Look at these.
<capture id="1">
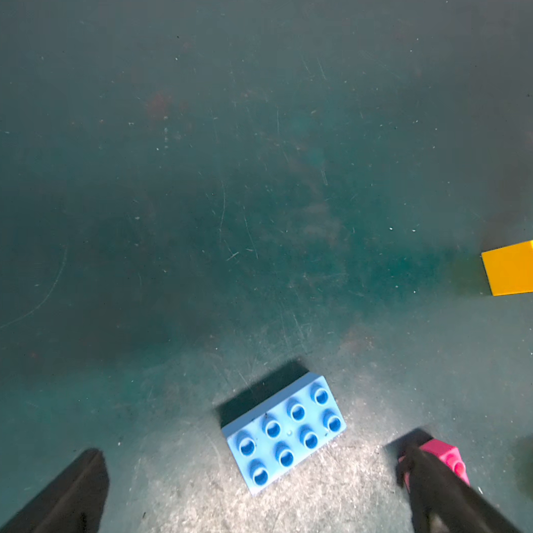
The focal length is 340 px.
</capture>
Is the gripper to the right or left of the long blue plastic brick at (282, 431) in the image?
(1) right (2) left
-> (2) left
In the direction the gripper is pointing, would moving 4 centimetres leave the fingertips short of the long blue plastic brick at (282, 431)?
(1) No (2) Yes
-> (2) Yes
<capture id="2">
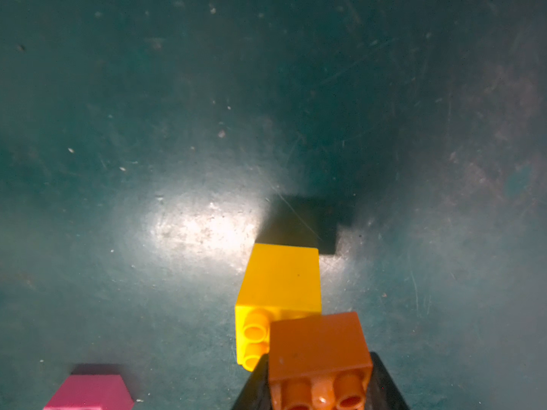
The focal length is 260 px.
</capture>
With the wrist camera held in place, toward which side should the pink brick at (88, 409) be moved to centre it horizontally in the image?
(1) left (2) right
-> (2) right
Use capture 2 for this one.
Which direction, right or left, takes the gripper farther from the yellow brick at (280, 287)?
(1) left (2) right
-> (2) right
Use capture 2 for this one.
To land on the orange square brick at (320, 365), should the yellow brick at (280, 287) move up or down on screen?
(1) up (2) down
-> (2) down
